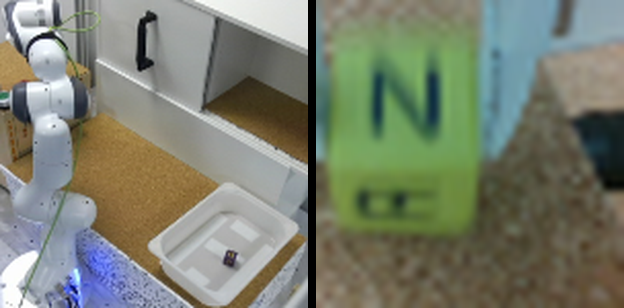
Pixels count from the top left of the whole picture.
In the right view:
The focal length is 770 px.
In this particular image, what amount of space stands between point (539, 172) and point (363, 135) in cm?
5.9

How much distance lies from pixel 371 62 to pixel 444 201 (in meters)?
0.039

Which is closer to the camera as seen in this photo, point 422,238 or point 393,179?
point 393,179

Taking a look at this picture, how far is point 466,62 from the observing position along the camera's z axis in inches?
7.46

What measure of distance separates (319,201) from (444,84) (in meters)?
0.049

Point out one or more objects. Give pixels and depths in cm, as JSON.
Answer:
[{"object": "yellow block", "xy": [400, 135], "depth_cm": 17.6}]

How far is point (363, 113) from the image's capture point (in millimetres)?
179

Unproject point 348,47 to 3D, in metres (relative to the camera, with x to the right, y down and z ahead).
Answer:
(-0.030, -0.027, 0.190)

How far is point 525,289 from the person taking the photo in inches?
7.68

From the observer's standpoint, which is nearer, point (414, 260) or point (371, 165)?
point (371, 165)

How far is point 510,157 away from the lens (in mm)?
216

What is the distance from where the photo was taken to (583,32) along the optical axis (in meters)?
0.751

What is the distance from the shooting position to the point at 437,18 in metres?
0.243

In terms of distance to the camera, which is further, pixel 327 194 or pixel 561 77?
pixel 561 77

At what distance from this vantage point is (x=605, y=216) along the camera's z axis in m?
0.208

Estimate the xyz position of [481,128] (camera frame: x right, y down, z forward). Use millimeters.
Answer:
(3, -6, 180)

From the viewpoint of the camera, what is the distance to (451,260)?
7.81 inches
